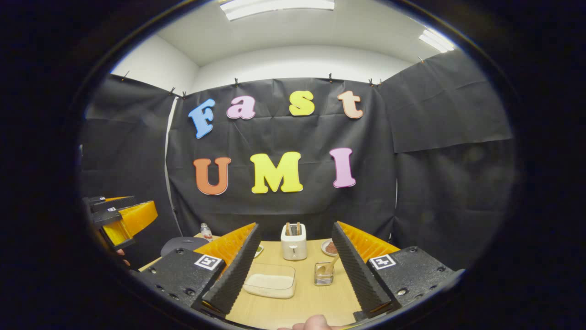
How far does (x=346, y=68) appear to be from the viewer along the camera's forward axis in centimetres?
126.6

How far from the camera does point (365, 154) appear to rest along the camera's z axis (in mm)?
1022

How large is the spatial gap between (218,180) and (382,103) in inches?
62.39

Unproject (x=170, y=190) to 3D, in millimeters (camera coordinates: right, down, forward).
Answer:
(-950, 201, 810)

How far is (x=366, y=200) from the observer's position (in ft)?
3.18

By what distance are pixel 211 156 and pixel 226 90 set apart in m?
0.68

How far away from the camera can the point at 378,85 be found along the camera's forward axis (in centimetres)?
108.9

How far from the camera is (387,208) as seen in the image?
952mm

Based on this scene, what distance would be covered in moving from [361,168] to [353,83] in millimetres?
939

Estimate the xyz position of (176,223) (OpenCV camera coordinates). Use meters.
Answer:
(-0.895, 0.481, 0.772)

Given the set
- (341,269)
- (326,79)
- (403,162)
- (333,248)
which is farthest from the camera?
(326,79)

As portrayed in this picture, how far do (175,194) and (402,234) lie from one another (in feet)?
5.82

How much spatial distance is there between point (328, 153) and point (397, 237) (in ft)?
3.18

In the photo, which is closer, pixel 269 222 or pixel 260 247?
pixel 260 247

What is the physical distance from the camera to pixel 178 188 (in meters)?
0.83

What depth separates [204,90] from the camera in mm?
960

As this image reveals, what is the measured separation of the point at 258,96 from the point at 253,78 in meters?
0.38

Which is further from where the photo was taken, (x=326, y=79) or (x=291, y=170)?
(x=326, y=79)

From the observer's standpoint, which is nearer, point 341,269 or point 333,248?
point 341,269

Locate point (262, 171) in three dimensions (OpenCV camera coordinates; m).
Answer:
(-0.222, 0.031, 1.000)

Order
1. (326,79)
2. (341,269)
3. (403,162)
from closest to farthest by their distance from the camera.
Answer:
(341,269) < (403,162) < (326,79)

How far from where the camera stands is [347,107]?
1.08 m

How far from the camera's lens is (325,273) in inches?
16.73
